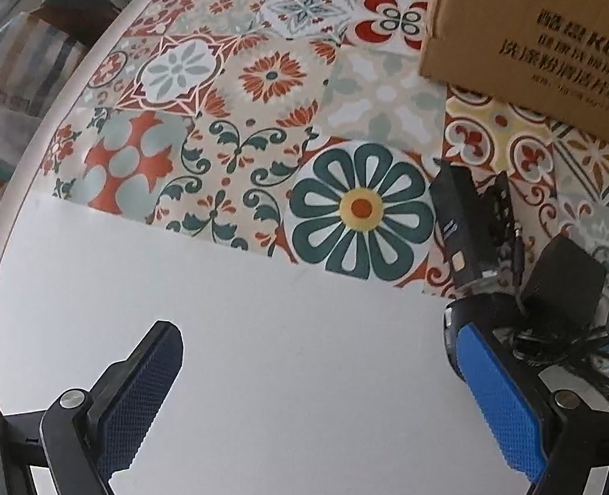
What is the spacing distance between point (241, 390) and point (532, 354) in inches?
6.22

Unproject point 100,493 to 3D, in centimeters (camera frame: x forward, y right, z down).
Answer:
(4.6, -3.7, 4.5)

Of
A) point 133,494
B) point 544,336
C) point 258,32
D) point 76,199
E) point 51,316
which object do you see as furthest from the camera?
point 258,32

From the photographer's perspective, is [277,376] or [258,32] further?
[258,32]

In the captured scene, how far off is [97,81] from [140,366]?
323 millimetres

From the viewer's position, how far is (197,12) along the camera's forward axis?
306 millimetres

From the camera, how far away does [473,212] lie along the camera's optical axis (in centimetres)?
18.4

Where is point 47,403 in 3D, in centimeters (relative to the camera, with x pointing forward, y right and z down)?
(19.7, -18.8, 11.7)

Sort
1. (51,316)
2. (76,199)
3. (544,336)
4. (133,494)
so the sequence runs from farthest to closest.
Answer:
(76,199) → (51,316) → (133,494) → (544,336)

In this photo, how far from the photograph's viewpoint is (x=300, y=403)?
0.616 ft

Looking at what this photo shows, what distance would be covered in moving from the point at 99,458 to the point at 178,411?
0.145m

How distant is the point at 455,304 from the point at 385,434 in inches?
3.20

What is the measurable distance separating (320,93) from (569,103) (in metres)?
0.194

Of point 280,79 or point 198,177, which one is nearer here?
point 198,177

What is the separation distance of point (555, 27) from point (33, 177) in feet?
1.391

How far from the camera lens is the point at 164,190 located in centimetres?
23.7

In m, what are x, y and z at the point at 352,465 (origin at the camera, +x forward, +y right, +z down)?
(0.174, 0.025, 0.122)

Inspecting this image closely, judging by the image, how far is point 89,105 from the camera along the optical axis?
0.277 meters

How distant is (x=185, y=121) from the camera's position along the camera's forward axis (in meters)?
0.256

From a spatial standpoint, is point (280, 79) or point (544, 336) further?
point (280, 79)

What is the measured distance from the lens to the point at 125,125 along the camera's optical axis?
0.262 meters

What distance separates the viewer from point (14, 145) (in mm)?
293

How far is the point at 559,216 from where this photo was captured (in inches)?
8.02
